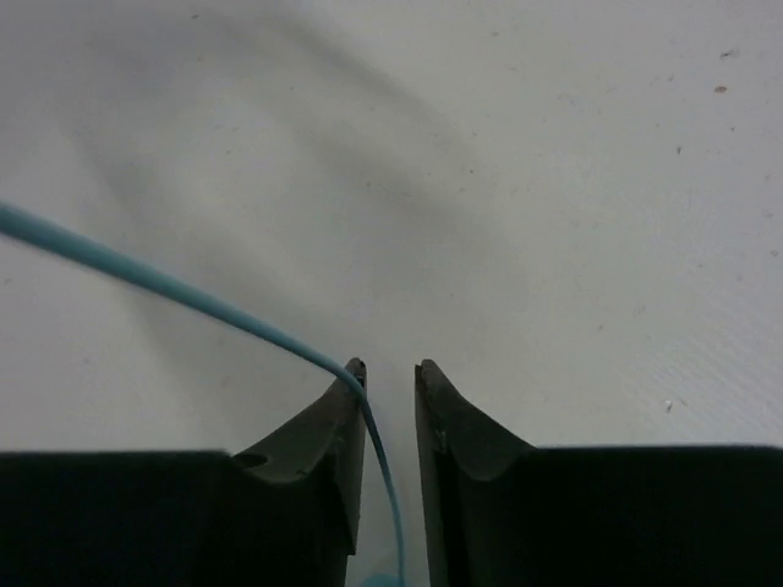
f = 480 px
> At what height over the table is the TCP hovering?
57 millimetres
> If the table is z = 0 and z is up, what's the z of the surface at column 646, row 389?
0 millimetres
